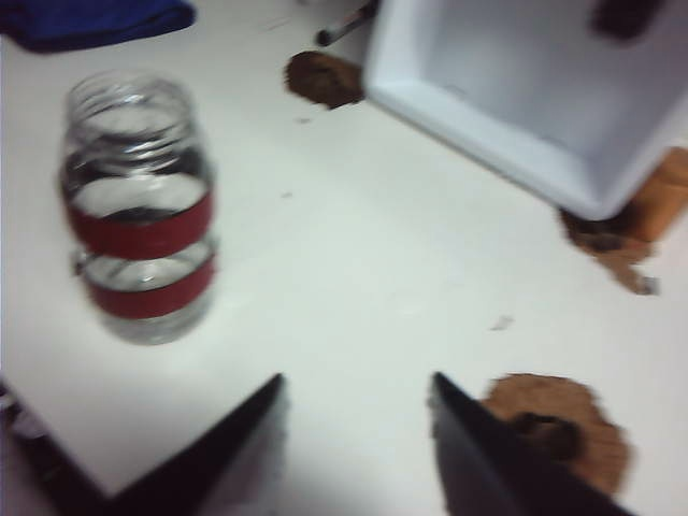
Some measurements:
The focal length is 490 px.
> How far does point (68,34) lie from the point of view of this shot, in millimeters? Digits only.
421
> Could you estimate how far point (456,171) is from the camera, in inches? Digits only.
16
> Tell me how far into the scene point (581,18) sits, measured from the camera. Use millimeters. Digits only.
362
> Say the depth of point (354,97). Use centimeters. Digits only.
46
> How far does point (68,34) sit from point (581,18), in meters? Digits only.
0.42
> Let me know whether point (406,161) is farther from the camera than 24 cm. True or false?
True.
